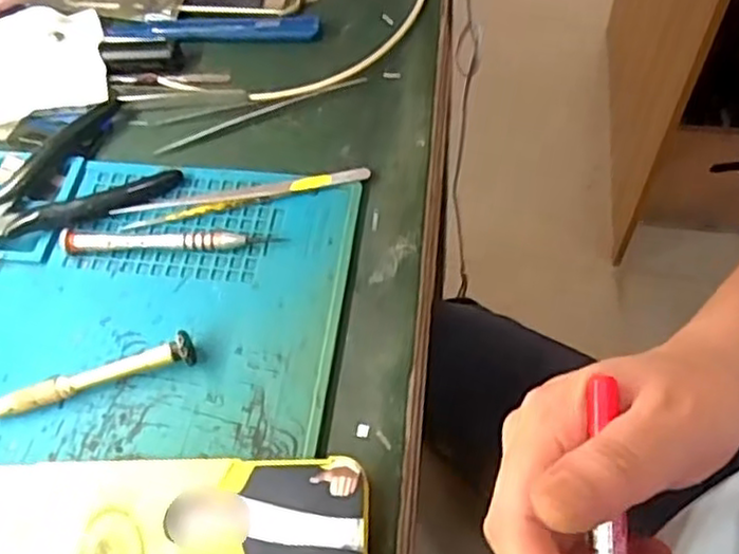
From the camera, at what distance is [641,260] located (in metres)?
1.24

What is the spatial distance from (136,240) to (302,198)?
3.48 inches

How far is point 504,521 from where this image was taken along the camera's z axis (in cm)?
22.6

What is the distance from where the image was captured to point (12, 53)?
46.0 centimetres

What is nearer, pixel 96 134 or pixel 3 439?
pixel 3 439

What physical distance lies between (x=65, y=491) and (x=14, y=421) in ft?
0.19

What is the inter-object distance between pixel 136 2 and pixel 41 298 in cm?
21.1

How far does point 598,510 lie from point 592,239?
1.12 m

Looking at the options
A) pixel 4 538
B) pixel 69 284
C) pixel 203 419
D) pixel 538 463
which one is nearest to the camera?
pixel 538 463

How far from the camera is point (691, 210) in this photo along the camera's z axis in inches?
46.95

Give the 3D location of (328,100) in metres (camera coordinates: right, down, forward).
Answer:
(-0.024, -0.104, 0.431)

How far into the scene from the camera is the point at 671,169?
1121 millimetres

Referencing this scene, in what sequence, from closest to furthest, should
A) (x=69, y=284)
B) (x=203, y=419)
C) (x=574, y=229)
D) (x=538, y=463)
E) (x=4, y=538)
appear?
1. (x=538, y=463)
2. (x=4, y=538)
3. (x=203, y=419)
4. (x=69, y=284)
5. (x=574, y=229)

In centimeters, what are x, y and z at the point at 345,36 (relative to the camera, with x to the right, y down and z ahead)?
(-1.5, -15.2, 46.2)

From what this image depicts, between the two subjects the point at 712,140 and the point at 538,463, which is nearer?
the point at 538,463

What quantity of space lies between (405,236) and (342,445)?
113 mm

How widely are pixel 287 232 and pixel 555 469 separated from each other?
21.8cm

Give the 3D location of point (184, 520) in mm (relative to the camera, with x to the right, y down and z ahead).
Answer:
(-74, 98, 296)

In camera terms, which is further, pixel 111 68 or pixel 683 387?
pixel 111 68

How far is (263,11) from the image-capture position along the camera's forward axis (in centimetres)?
46.8

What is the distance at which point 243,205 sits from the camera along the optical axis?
0.40 metres

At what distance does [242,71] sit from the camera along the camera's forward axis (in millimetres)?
449

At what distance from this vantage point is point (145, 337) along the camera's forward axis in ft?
1.20
